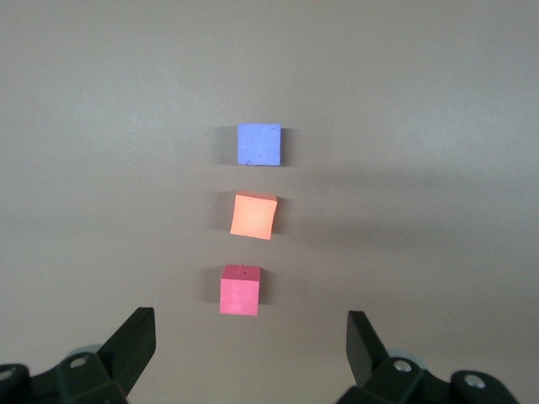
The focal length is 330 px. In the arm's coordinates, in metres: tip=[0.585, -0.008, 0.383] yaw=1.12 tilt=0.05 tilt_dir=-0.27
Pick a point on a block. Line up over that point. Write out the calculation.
Block: at (255, 208)
Going straight down, the gripper lands at: (263, 216)
Gap right in the picture: about -0.011 m
Gap up in the picture: about 0.012 m
Picture right, in the arm's axes = (cos(yaw), sin(yaw)) = (cos(1.12), sin(1.12)) = (0.436, 0.900)
Picture up, in the arm's axes = (-sin(yaw), cos(yaw)) = (-0.900, 0.436)
Move = gap right * picture right + gap up * picture up = -0.011 * (0.436, 0.900) + 0.012 * (-0.900, 0.436) = (-0.016, -0.005) m
Target = tip + move = (0.585, -0.008) + (-0.016, -0.005) = (0.569, -0.013) m
Distance to move = sqrt((-0.016)^2 + (-0.005)^2) = 0.017 m
Lined up before the move (within 0.02 m)? 0.017 < 0.02, so yes
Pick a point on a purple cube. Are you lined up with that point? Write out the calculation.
Purple cube: at (258, 139)
Going straight down, the gripper lands at: (263, 216)
Gap right in the picture: about -0.004 m
Gap up in the picture: about 0.114 m
Picture right, in the arm's axes = (cos(yaw), sin(yaw)) = (cos(1.12), sin(1.12)) = (0.436, 0.900)
Picture up, in the arm's axes = (-sin(yaw), cos(yaw)) = (-0.900, 0.436)
Move = gap right * picture right + gap up * picture up = -0.004 * (0.436, 0.900) + 0.114 * (-0.900, 0.436) = (-0.104, 0.046) m
Target = tip + move = (0.585, -0.008) + (-0.104, 0.046) = (0.481, 0.038) m
Distance to move = sqrt((-0.104)^2 + 0.046^2) = 0.114 m
Lined up (within 0.02 m)? 0.114 >= 0.02, so no
